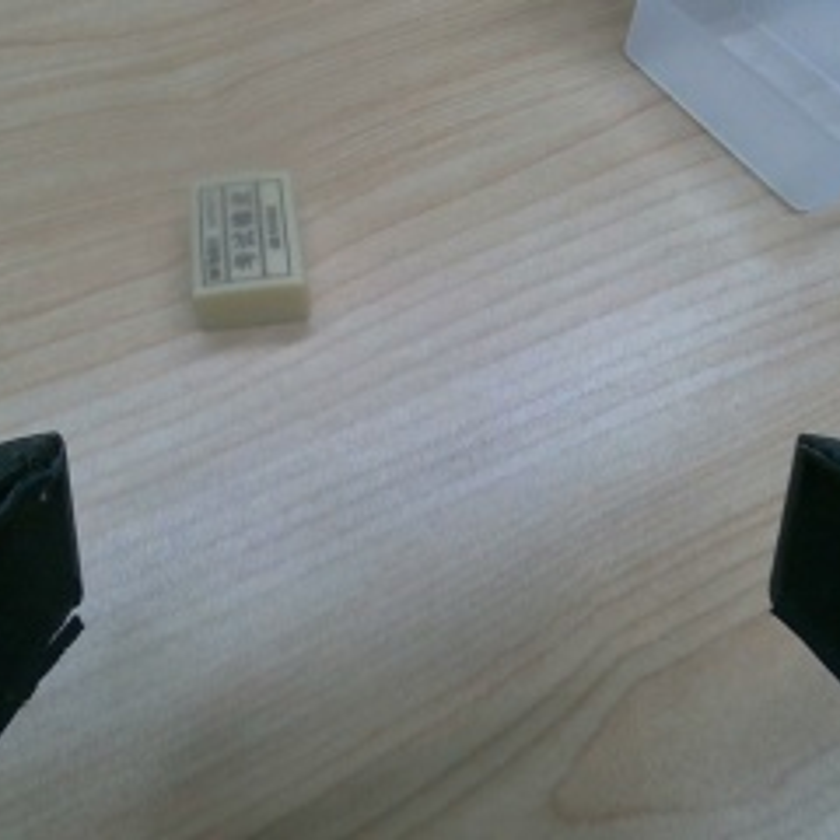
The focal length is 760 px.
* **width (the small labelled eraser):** 2.2 centimeters
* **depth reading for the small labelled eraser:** 14.9 centimeters
